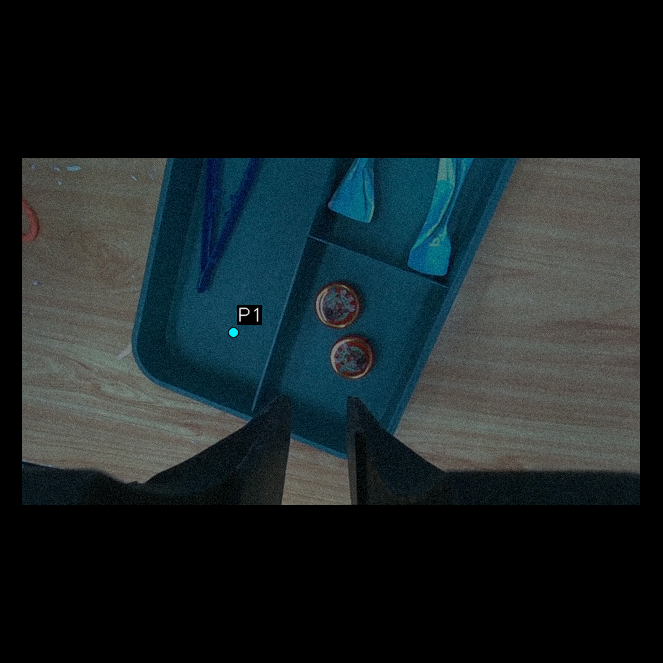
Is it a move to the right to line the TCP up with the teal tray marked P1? No.
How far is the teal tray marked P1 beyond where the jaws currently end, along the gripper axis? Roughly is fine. 8 centimetres.
